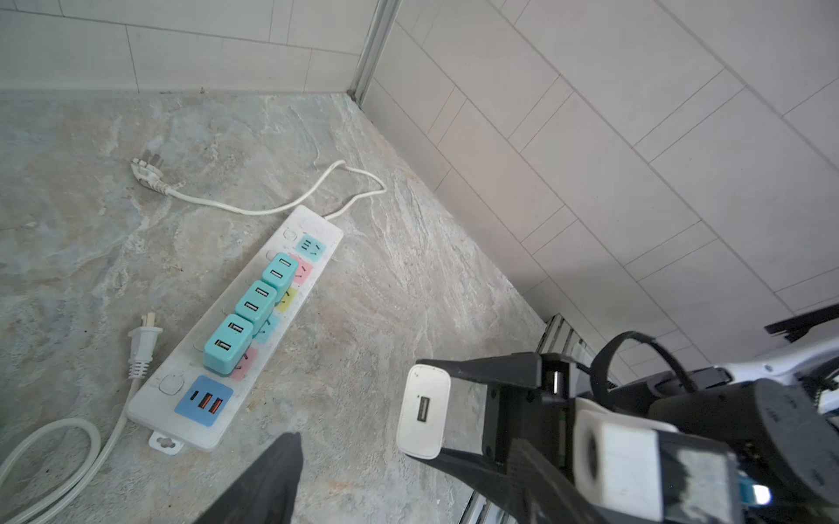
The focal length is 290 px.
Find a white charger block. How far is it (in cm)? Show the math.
Pixel: (421, 428)
Opposite edges: (401, 408), (446, 415)
Size in the image = sqrt((446 - 401)^2 + (415 - 408)^2) = 46 px
Physical size ≈ 2.6 cm
Distance = focal length * physical size / size in the image = 290 * 2.6 / 46 = 16.4 cm
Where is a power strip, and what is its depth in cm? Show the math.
Pixel: (182, 386)
Opposite edges: (209, 309), (270, 357)
Size in the image = sqrt((270 - 209)^2 + (357 - 309)^2) = 78 px
Physical size ≈ 7.8 cm
Distance = focal length * physical size / size in the image = 290 * 7.8 / 78 = 29.0 cm
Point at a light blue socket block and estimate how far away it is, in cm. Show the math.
Pixel: (228, 343)
Opposite edges: (213, 334), (242, 354)
Size in the image = sqrt((242 - 213)^2 + (354 - 334)^2) = 35 px
Physical size ≈ 3.0 cm
Distance = focal length * physical size / size in the image = 290 * 3.0 / 35 = 24.9 cm
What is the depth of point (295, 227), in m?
0.412
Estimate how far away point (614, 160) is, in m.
0.527
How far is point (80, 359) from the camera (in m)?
0.261
